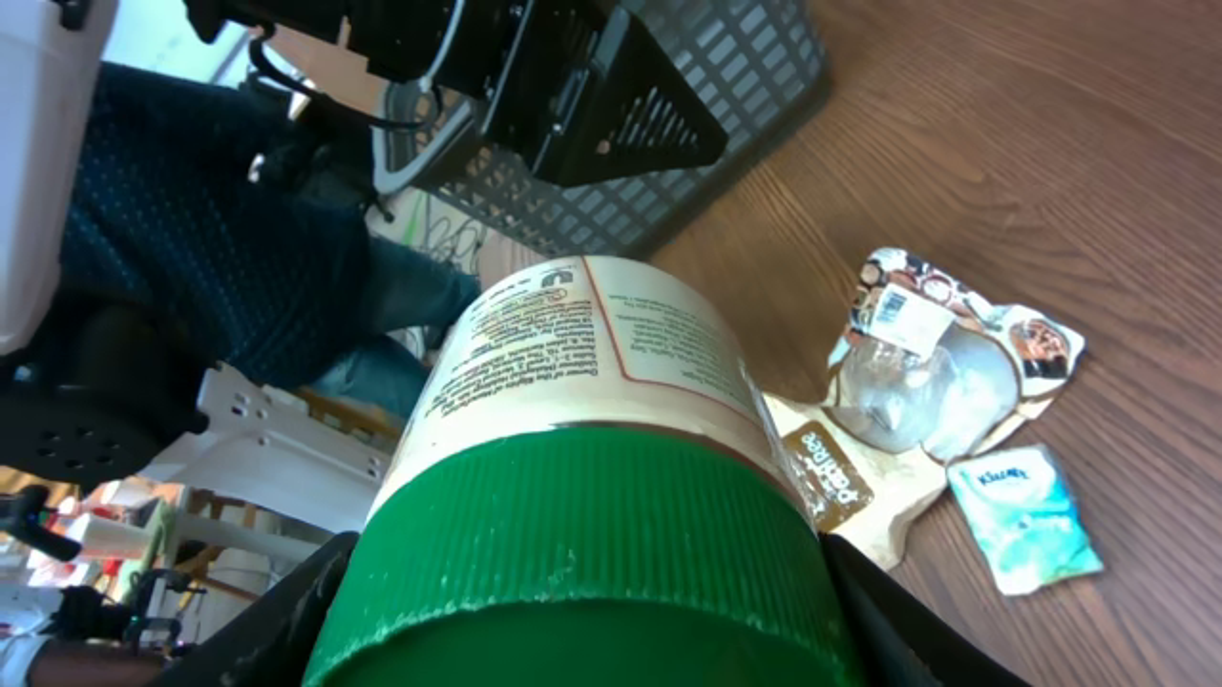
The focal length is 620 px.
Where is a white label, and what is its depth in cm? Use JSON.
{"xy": [909, 321], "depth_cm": 42.4}
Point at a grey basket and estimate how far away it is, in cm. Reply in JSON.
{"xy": [739, 44], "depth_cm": 54.7}
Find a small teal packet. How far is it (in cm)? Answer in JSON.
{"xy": [1012, 489], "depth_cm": 34.8}
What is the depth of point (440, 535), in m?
0.070
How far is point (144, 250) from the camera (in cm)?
105.1
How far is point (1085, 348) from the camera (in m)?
0.392
